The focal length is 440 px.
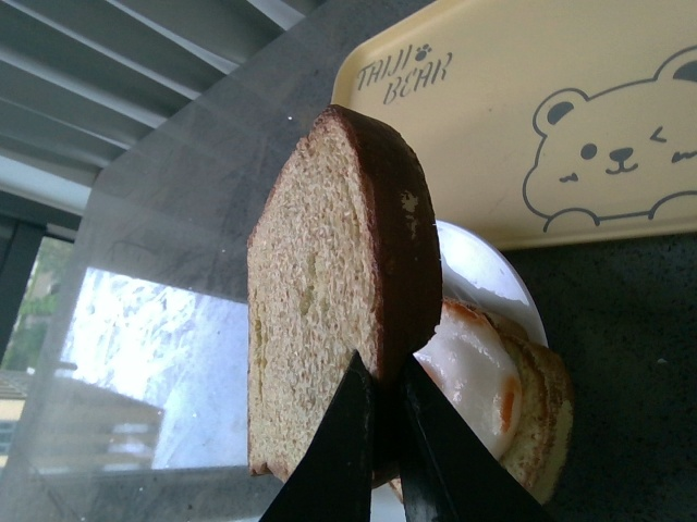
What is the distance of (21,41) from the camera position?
2.167 feet

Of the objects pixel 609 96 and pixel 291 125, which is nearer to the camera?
pixel 609 96

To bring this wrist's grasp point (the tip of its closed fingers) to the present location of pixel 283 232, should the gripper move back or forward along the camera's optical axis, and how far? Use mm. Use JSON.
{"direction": "forward", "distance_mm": 55}

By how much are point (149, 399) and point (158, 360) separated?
1.93 inches

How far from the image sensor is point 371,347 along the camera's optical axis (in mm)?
89

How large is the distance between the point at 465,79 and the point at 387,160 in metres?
0.269

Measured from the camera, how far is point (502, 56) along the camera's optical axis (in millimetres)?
309

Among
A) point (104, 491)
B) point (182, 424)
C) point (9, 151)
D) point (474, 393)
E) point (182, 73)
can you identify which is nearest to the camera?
point (474, 393)

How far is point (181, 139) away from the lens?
75.2cm

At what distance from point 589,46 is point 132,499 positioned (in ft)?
2.014

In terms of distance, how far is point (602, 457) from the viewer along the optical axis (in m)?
0.197

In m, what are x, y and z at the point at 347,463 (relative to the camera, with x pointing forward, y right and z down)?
(0.065, 0.000, 0.030)

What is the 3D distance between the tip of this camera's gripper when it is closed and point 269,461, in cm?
8.2

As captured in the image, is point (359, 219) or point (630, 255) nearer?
point (359, 219)

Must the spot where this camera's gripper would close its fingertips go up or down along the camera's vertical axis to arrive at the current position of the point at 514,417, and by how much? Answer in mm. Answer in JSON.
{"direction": "down", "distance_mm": 38}

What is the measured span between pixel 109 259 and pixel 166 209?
233 mm

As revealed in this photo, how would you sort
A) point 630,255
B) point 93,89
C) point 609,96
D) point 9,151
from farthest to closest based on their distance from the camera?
point 9,151, point 93,89, point 609,96, point 630,255

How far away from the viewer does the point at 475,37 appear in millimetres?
335

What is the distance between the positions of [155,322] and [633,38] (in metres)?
0.597

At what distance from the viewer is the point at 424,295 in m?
0.093

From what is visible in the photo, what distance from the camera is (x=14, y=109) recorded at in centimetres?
84.0

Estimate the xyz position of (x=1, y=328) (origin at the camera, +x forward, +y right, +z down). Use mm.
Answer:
(1187, -960, 174)

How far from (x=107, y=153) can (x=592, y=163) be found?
3.458 ft

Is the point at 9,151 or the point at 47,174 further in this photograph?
the point at 47,174

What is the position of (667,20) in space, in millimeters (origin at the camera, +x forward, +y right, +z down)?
(233, 172, -134)

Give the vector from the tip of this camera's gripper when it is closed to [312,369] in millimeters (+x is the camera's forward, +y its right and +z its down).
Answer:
(23, -18, 7)

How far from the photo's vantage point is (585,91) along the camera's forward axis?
25.5 centimetres
